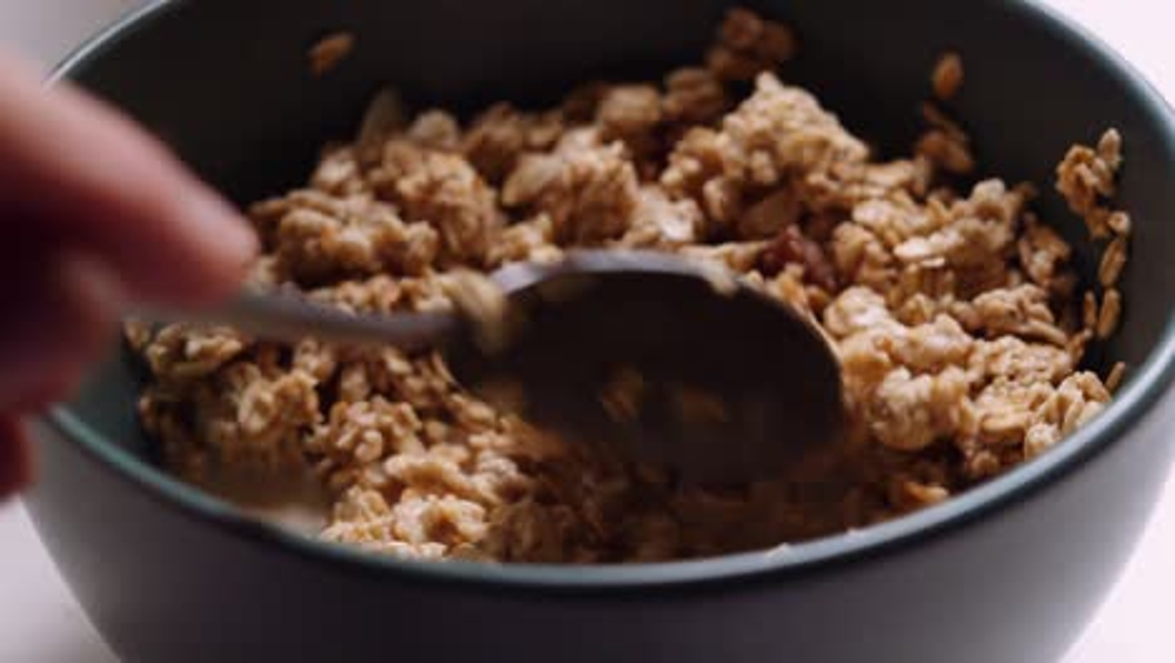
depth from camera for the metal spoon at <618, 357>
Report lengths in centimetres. The metal spoon at <618, 357> lies at roughly 39.8 centimetres from the camera.
